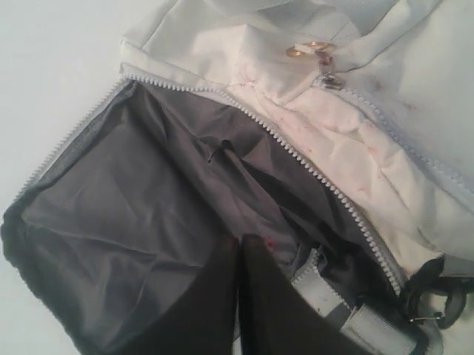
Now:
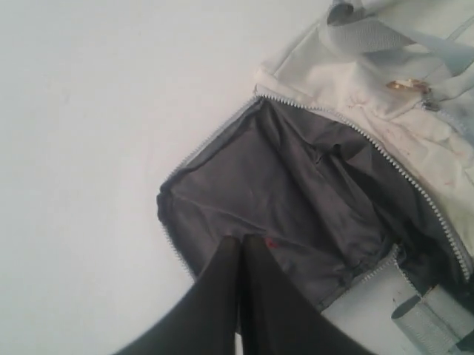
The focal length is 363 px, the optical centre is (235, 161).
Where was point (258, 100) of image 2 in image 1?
[129, 83]
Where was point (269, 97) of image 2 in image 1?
[138, 79]
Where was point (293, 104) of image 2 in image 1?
[171, 87]
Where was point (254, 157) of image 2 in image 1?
[130, 162]
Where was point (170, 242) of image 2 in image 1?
[30, 287]
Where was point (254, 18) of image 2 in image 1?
out of view
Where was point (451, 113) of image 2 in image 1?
[359, 89]
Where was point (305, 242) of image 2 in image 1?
[205, 263]
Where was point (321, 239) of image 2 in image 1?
hidden
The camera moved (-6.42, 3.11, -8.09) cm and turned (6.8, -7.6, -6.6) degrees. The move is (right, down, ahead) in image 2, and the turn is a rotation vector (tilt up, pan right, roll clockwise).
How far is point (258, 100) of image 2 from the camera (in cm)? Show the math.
In image 1: (129, 83)
Lens distortion: small
With the camera's turn undone = (129, 83) rotated by (-6.8, 7.6, 6.6) degrees = (188, 120)
Shift in x = 188 − 258 = -70 px
Pixels from centre = 188 − 235 = -47 px
Depth = (focal length × move right − pixels from centre × move ahead) ÷ shift = (363 × (-6.42) − (-47) × (-8.09)) ÷ (-70) = (-2330.46 − 380.23) ÷ (-70) = -2710.69 ÷ (-70) = 38.7 cm
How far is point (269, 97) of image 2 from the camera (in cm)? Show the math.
In image 1: (138, 79)
Lens distortion: small
With the camera's turn undone = (138, 79) rotated by (-6.8, 7.6, 6.6) degrees = (197, 117)
Shift in x = 197 − 269 = -72 px
Pixels from centre = 197 − 235 = -38 px
Depth = (focal length × move right − pixels from centre × move ahead) ÷ shift = (363 × (-6.42) − (-38) × (-8.09)) ÷ (-72) = (-2330.46 − 307.42) ÷ (-72) = -2637.88 ÷ (-72) = 36.6 cm
